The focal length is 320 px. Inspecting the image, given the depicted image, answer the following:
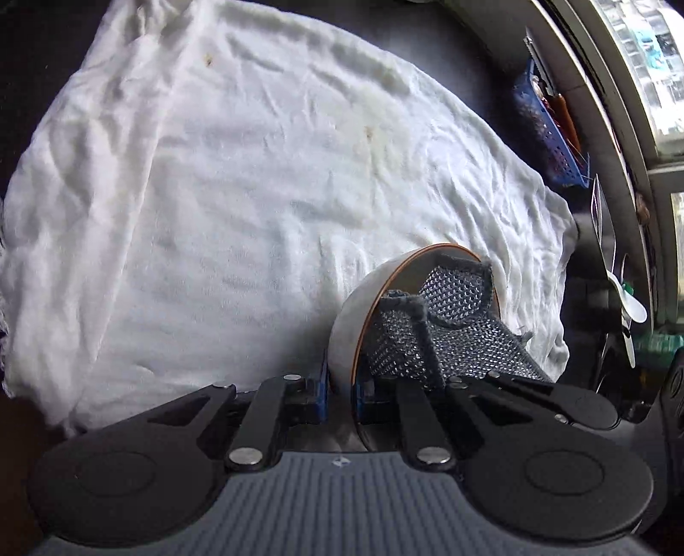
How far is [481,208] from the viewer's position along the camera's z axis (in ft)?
0.83

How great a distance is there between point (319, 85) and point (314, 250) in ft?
0.37

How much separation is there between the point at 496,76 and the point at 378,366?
385mm

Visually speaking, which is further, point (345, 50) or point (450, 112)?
point (450, 112)

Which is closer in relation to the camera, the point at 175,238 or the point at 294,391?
the point at 294,391

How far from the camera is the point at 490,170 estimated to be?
0.27 meters

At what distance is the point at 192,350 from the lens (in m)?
0.15

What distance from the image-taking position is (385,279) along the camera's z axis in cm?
12.8

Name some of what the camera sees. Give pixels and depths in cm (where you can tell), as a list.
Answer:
- cloth [444, 316]
- white towel [239, 179]: 16.0 cm
- white bowl [357, 308]
- white fan blade [626, 299]

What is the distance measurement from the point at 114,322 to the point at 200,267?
0.177 feet

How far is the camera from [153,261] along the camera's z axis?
13.9cm

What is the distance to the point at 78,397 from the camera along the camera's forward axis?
0.376 ft

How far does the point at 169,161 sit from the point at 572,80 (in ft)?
1.47

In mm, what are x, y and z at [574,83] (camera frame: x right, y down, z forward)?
(299, -257, 262)

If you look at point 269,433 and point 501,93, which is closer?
point 269,433

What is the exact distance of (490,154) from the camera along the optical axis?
0.886ft

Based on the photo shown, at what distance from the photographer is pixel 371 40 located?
0.682 feet

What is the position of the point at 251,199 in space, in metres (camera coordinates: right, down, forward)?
(-0.048, -0.046, 0.164)
